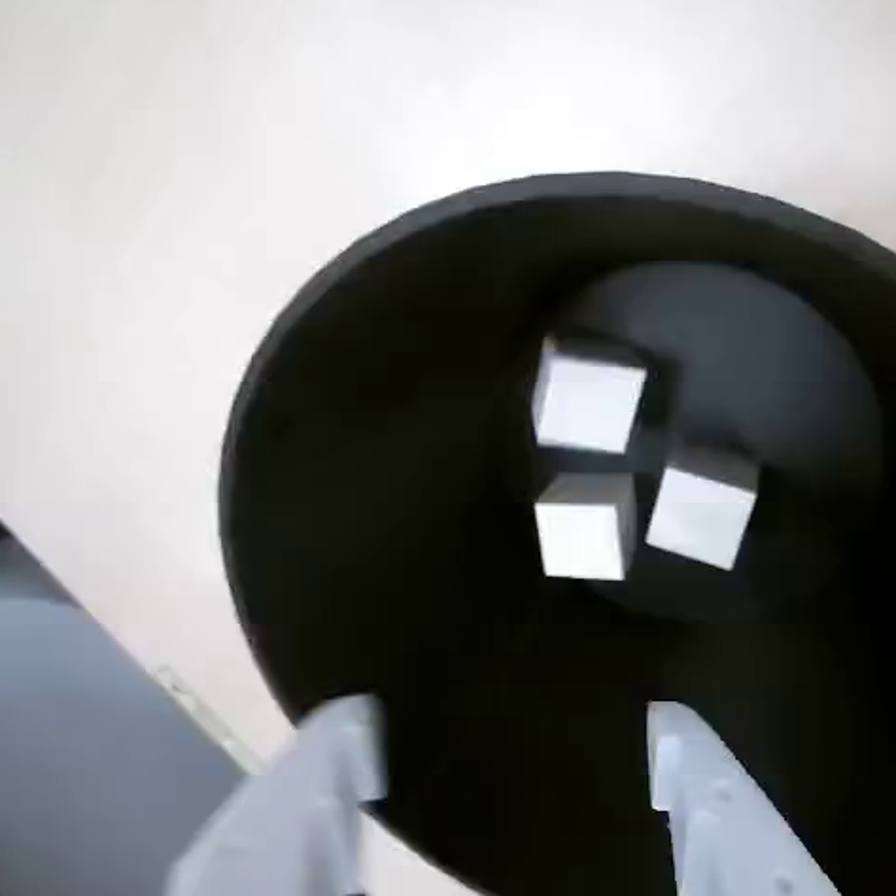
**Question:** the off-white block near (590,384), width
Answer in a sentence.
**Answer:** The real width of the off-white block near (590,384) is roughly 3.1 centimeters.

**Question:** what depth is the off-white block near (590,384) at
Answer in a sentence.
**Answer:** The distance between the lens and the off-white block near (590,384) is 18.9 centimeters.

